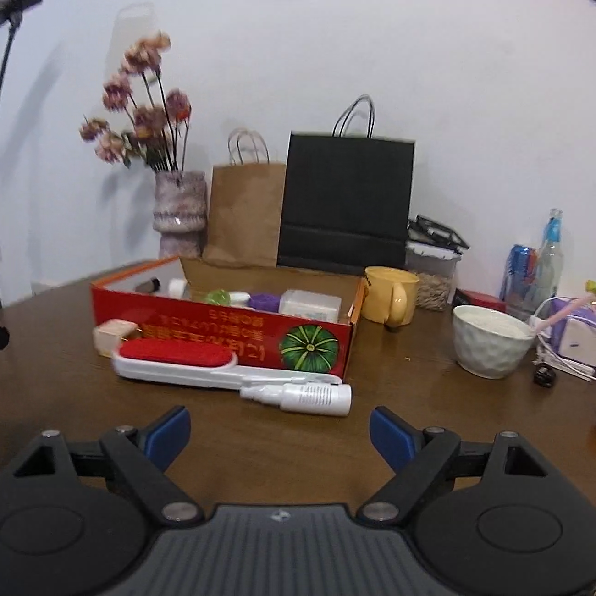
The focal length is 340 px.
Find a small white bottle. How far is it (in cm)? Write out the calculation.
Pixel: (304, 398)
Edges: (239, 395), (351, 400)
Apparent size = √((351 - 239)² + (400 - 395)²) = 112 px
Physical size ≈ 9.9 cm
Distance from the camera = focal length · physical size / apparent size = 340 · 9.9 / 112 = 30.1 cm
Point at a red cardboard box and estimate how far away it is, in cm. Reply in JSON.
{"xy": [235, 333], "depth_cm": 35.1}
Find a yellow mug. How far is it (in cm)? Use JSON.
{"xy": [391, 296], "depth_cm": 50.8}
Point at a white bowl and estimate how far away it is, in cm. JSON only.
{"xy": [490, 342], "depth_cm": 34.7}
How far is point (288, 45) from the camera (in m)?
0.61
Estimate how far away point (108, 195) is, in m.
0.93
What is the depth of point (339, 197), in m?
0.61
